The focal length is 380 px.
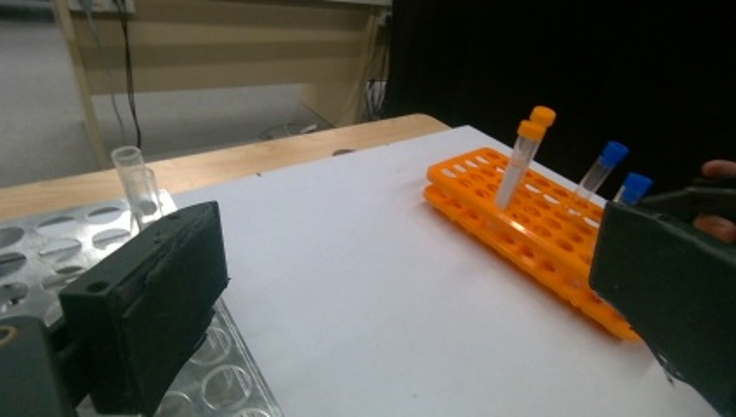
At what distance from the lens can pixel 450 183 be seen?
0.392 metres

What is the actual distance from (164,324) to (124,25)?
4.946 feet

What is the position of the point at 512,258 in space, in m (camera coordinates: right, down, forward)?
(0.138, 0.047, 0.358)

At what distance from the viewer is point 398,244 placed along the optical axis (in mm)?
373

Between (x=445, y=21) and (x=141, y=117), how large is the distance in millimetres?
1551

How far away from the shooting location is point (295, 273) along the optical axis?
31.7cm

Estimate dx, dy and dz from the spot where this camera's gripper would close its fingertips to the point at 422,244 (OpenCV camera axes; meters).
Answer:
(0.045, 0.034, 0.268)

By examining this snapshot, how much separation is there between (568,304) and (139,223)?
352mm

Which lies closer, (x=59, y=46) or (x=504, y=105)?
(x=504, y=105)

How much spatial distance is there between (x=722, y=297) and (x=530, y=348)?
10.35 inches

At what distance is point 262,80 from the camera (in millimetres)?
1627

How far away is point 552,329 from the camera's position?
1.043 ft

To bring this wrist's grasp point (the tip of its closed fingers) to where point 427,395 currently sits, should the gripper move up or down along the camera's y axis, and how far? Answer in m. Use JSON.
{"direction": "down", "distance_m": 0.123}

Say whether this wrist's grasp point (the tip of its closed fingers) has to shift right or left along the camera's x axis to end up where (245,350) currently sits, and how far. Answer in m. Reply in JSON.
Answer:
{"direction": "left", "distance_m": 0.067}

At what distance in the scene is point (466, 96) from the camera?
1.405m

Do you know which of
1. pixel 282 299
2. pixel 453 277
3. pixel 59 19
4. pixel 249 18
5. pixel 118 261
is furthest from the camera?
pixel 249 18

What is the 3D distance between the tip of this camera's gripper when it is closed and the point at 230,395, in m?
0.114

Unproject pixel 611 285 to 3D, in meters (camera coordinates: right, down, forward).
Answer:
(0.056, 0.018, 0.086)

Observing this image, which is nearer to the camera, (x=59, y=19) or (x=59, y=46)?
(x=59, y=19)

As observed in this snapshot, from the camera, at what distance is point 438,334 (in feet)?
0.962

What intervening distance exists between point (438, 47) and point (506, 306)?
4.251 ft

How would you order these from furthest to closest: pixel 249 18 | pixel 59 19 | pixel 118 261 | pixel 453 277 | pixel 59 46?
pixel 59 46 → pixel 249 18 → pixel 59 19 → pixel 453 277 → pixel 118 261

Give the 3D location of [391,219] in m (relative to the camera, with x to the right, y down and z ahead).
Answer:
(0.025, 0.012, 0.402)

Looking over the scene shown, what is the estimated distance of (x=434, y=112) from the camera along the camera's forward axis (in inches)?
60.66

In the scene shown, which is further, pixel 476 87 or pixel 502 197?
pixel 476 87

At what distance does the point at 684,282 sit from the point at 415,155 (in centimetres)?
46.9

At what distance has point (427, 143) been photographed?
572 mm
